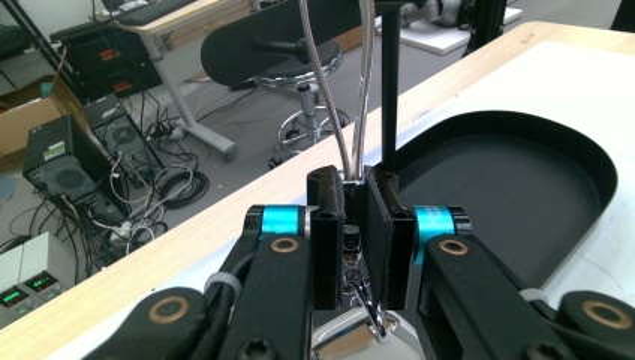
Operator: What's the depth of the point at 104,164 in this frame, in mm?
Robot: 1408 mm
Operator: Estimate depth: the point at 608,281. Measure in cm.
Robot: 22.0 cm
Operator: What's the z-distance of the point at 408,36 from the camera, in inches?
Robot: 82.8 in
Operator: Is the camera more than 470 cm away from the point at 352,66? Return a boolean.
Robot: false
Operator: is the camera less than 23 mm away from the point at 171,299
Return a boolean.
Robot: false
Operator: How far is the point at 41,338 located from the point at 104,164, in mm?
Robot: 1329 mm
